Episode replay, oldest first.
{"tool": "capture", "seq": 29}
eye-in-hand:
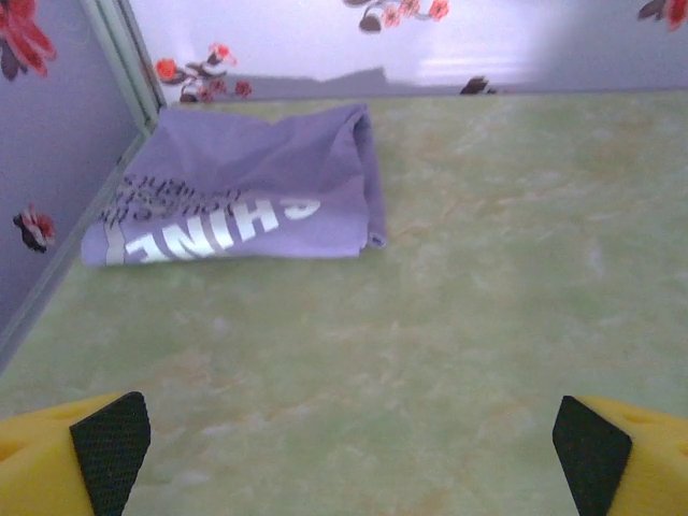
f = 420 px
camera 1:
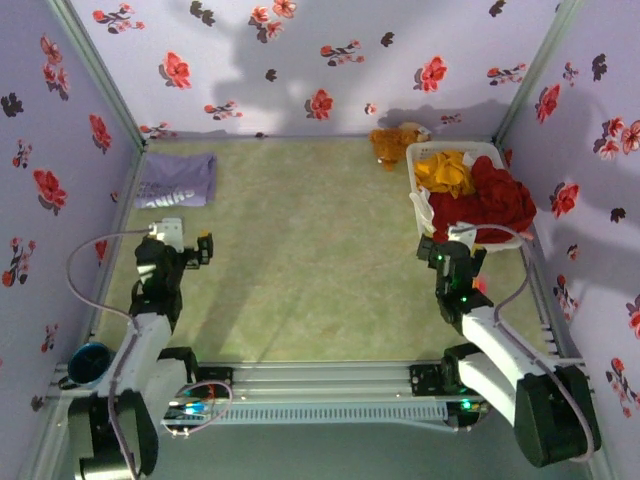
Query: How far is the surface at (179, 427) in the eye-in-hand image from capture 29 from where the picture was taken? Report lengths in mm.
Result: about 235 mm
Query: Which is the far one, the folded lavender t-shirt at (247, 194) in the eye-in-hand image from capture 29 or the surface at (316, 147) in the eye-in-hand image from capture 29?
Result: the surface at (316, 147) in the eye-in-hand image from capture 29
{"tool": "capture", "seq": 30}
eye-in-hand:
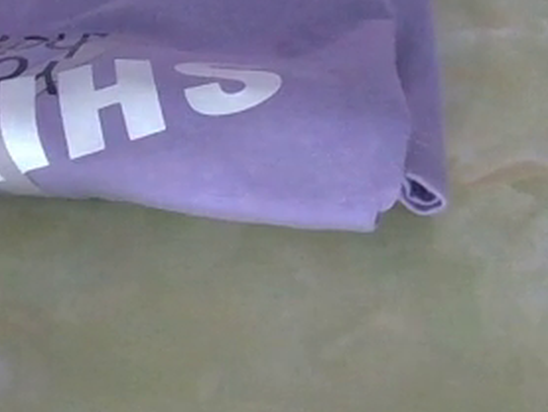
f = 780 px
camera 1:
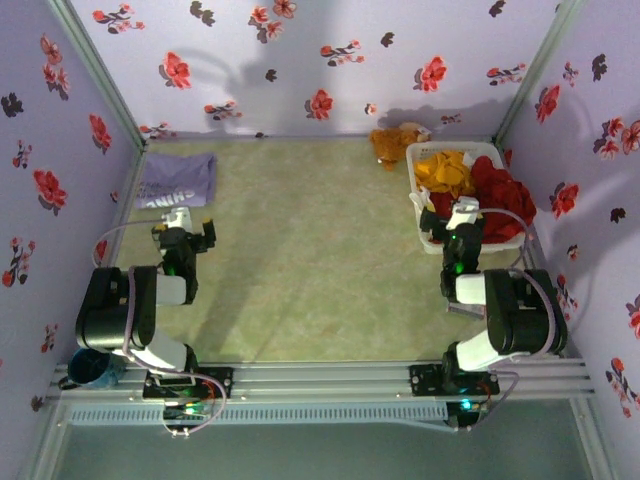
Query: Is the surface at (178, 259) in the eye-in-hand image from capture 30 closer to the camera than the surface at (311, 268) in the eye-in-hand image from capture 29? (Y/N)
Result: Y
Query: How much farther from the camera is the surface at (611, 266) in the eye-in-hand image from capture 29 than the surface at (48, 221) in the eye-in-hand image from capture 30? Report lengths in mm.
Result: 70 mm
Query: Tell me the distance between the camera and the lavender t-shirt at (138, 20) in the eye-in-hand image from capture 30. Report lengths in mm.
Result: about 262 mm
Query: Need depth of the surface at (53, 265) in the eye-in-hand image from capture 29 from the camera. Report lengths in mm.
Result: about 375 mm
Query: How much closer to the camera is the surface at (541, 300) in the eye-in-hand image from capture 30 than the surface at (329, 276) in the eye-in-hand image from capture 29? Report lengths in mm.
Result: 96 mm
